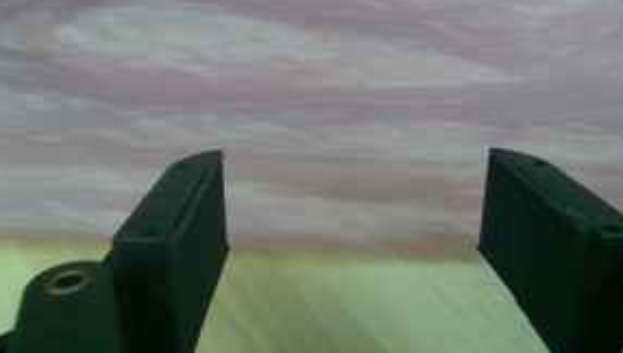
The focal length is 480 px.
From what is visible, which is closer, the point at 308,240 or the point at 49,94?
the point at 308,240

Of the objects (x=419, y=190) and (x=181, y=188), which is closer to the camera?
(x=181, y=188)

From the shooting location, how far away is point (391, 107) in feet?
0.60

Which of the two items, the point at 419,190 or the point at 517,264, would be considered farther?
the point at 419,190

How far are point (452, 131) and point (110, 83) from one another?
13.4cm

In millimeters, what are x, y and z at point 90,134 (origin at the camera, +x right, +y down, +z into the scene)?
(-80, -16, 172)

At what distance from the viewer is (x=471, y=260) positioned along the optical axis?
150mm

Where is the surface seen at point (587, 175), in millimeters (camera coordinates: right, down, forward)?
(99, 0, 169)

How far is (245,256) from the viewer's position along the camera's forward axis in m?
0.15

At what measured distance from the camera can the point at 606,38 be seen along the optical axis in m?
0.21

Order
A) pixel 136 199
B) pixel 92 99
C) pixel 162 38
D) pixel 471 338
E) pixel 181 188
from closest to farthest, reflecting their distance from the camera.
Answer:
pixel 181 188
pixel 471 338
pixel 136 199
pixel 92 99
pixel 162 38

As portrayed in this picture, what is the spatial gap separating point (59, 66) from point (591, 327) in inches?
7.79

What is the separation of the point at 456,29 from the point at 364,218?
0.11m

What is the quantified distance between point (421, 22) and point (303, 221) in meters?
0.12

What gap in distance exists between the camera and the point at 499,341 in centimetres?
13.7

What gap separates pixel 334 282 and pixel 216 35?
0.12 meters

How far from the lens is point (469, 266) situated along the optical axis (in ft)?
0.49

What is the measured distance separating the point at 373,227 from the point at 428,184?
2.7 centimetres

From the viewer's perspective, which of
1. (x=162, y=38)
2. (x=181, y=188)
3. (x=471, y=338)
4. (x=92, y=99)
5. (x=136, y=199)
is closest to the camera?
(x=181, y=188)

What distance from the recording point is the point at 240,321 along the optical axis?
13.8 cm

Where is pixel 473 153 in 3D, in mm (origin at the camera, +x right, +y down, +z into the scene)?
(60, -8, 173)

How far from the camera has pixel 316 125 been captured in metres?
0.18

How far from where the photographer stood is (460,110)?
18.4cm
